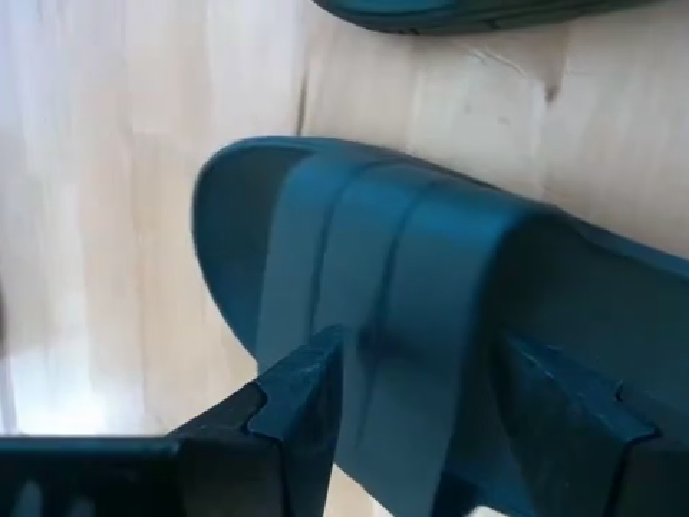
Give me the range from the camera to the point at 676,86. Answer in mm. A rough figure will do. 117
the point at 659,125 or the point at 53,119 nearer to camera point at 659,125
Is the point at 40,306 nearer than 710 millimeters to the camera or not? yes
Checking: how far is the point at 343,122 from my camera right now in mm? A rough figure will do. 168
Which lies at a shorter distance from the camera: the point at 282,42 or the point at 52,211? point at 282,42
Find the real distance, not the image one, between the point at 53,119 and the point at 343,122. Answer in mm. A rough figure will do. 178
